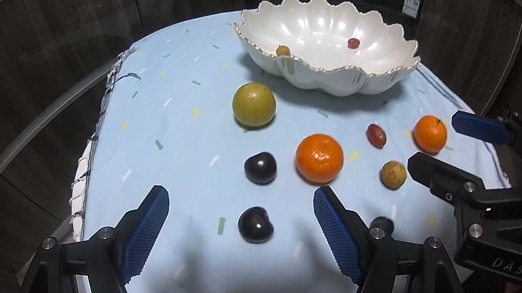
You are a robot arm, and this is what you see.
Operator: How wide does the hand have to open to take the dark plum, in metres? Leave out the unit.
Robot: 0.024
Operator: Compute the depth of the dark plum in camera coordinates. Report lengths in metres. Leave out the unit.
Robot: 0.155
